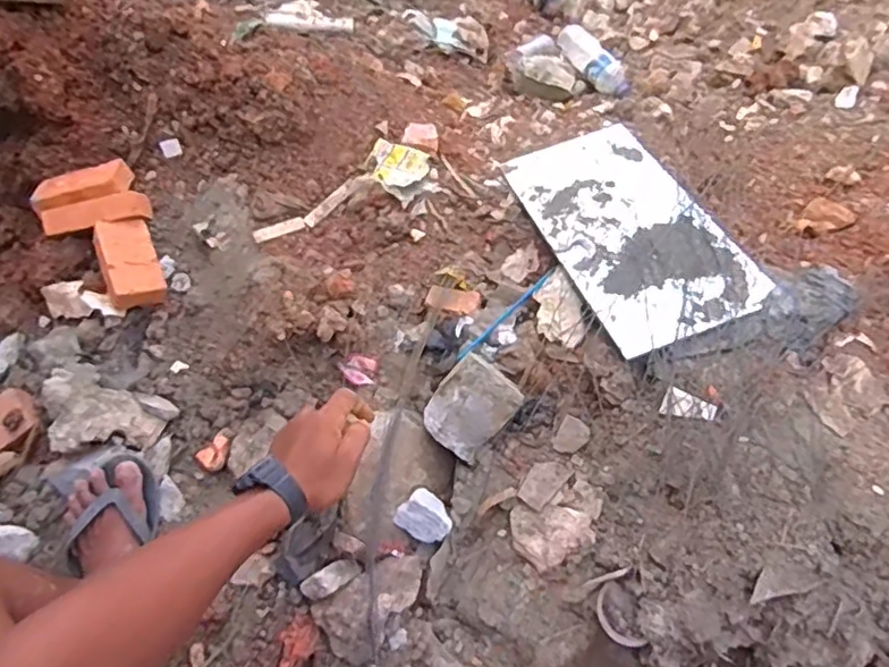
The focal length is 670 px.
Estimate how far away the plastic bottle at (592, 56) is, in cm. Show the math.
Edges: (560, 30), (625, 91)
Real span ≈ 19.7 cm
Span in pixels = √((625 − 560)² + (91 − 30)²) = 89 px
Distance = focal length × real span ÷ span in pixels = 670 × 19.7 ÷ 89 = 148.3 cm
